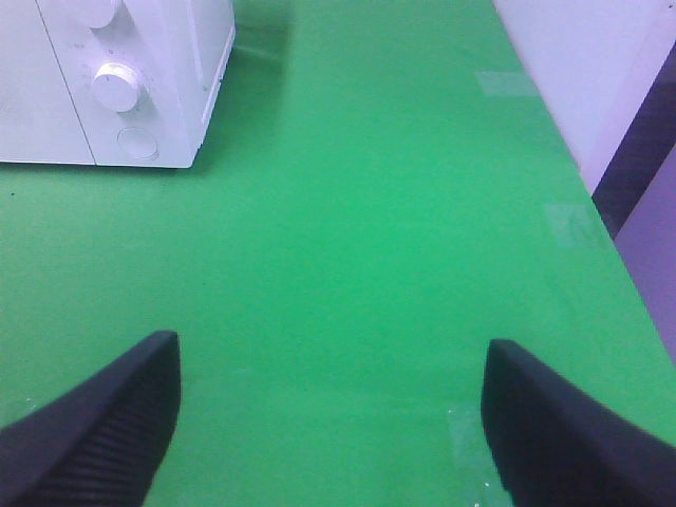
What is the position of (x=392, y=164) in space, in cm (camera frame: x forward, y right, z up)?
(54.2, 5.5, 7.2)

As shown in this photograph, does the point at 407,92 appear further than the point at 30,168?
Yes

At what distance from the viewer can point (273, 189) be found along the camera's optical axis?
51.2 centimetres

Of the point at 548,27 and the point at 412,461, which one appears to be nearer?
the point at 412,461

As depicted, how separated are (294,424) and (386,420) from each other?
0.062 meters

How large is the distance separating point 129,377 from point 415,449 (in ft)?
0.953

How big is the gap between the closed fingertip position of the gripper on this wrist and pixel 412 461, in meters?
0.251

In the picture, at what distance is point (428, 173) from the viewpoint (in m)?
0.533

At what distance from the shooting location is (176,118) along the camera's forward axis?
469 mm

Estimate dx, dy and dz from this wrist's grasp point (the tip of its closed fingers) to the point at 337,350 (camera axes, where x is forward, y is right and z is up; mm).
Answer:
(272, -1, -55)

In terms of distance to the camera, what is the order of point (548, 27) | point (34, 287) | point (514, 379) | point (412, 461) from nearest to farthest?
point (514, 379) < point (412, 461) < point (34, 287) < point (548, 27)

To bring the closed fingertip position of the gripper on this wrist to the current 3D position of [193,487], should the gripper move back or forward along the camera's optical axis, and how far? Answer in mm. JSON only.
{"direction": "forward", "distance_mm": 206}

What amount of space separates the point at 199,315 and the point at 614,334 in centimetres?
32.0

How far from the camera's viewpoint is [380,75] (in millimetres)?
658

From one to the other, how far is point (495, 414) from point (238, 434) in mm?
271

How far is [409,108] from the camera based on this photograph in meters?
0.612

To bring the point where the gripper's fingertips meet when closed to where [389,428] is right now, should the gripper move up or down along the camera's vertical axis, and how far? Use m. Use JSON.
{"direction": "down", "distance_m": 0.098}

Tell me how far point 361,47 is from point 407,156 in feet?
0.766

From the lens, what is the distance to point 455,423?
0.357 metres

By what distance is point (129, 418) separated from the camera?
8.9cm

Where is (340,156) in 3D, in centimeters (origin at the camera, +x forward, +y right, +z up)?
(54.9, 0.2, 8.1)

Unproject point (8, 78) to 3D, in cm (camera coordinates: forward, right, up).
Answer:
(44.0, -27.2, 12.8)

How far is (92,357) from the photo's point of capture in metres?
0.384

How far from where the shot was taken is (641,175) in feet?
3.925

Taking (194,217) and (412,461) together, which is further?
(194,217)

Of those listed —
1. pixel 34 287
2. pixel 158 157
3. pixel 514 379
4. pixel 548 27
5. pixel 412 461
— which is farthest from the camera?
pixel 548 27

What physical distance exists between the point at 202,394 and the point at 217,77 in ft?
1.198
